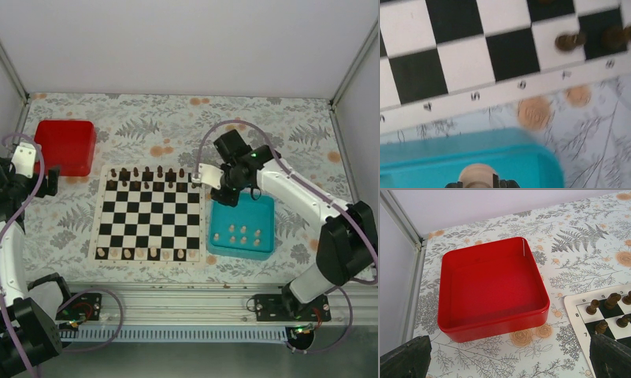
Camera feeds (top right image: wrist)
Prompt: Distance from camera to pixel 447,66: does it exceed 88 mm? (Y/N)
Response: Y

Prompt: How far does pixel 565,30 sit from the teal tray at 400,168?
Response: 156 mm

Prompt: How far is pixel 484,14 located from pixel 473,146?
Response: 100 mm

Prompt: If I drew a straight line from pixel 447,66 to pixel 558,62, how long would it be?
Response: 86 mm

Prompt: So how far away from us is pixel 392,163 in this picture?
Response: 145 mm

